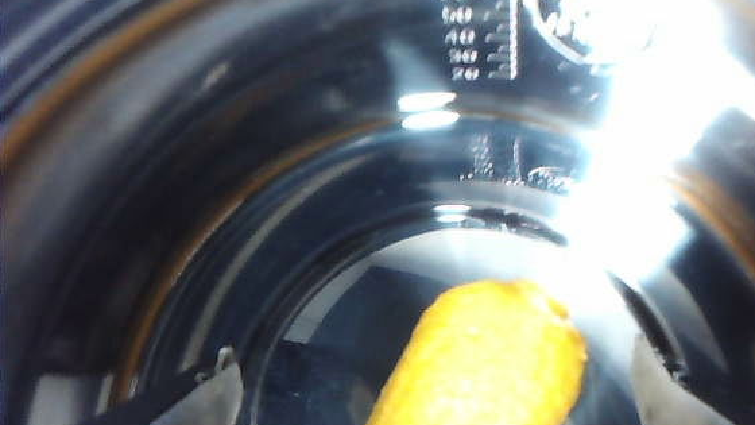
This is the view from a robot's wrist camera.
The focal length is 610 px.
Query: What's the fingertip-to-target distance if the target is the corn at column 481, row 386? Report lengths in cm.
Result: 1.0 cm
